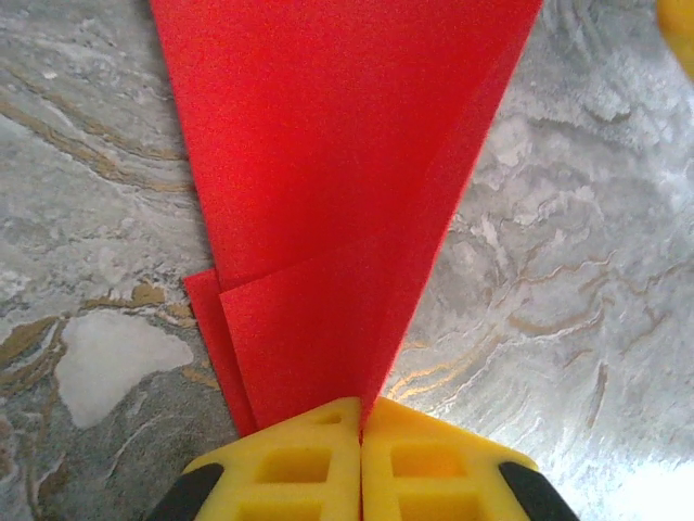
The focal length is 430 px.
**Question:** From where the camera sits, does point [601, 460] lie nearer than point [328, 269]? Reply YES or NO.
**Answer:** NO

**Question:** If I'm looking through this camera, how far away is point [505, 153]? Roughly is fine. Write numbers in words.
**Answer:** Fourteen centimetres

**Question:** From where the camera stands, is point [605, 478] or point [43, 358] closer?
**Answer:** Point [43, 358]

